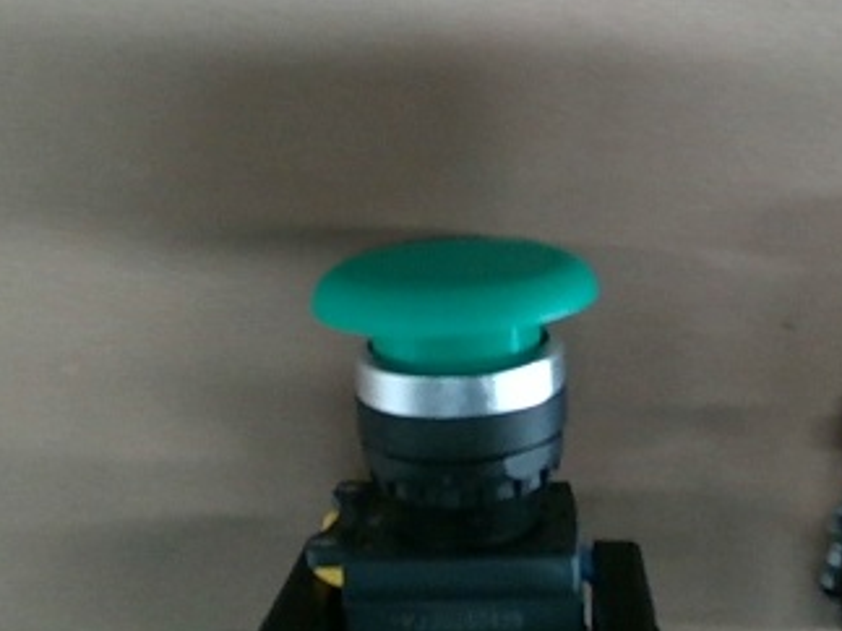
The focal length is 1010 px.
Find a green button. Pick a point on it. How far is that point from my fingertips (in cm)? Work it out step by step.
Where the fingertips would meet: at (479, 601), depth ~ 16.4 cm
Green button: at (444, 306), depth ~ 12.8 cm
Forward = object depth - fingertip depth = 12.8 - 16.4 = -3.6 cm
Right of the fingertips ~ -0.2 cm
Down from the fingertips ~ -5.1 cm
Distance = sqrt(forward**2 + right**2 + down**2) = sqrt((-3.6)**2 + (-0.2)**2 + (-5.1)**2) = 6.2 cm
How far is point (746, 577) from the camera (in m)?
0.179
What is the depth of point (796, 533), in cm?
17.8
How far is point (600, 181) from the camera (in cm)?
15.7
